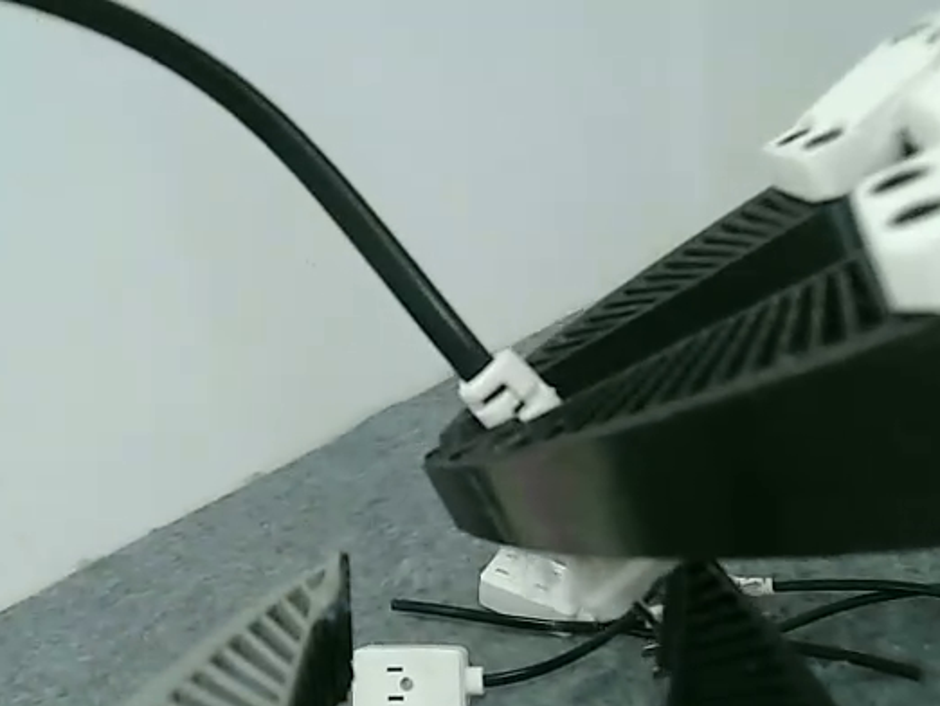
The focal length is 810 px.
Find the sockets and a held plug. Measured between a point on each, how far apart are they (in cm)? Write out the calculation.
Sockets: pixel (415, 683), depth ≈ 34.5 cm
Held plug: pixel (505, 388), depth ≈ 12.3 cm
Offset in the image plane ≈ 11.4 cm
Depth offset = 34.5 - 12.3 = 22.2 cm
Total distance = √(offset in the image plane² + depth offset²) = √(11.4² + 22.2²) = 25.0 cm
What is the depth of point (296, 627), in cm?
10.4
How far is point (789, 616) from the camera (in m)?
0.36
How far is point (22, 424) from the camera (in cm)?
46.7
